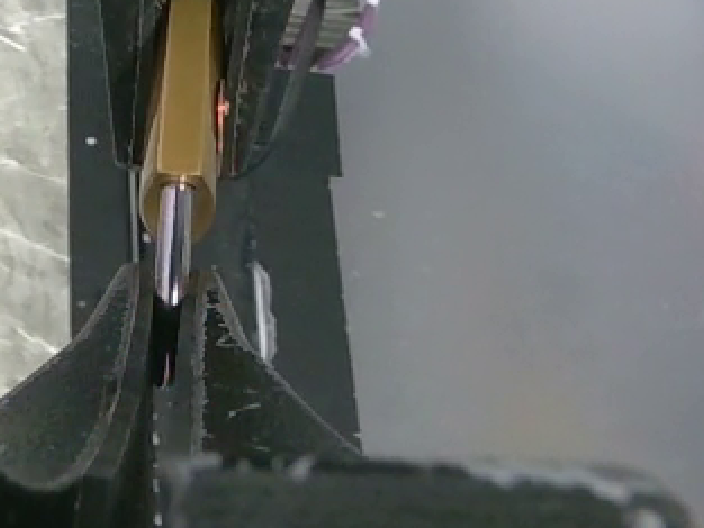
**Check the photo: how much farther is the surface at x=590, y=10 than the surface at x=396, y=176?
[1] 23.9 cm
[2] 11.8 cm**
2

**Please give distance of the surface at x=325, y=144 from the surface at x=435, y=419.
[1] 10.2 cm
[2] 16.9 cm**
2

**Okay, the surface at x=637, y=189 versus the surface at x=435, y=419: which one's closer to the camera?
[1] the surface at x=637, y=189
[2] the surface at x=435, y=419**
2

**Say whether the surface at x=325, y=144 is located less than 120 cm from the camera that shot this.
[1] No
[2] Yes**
2

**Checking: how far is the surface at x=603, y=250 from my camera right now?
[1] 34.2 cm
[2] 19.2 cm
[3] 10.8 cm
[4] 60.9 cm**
4

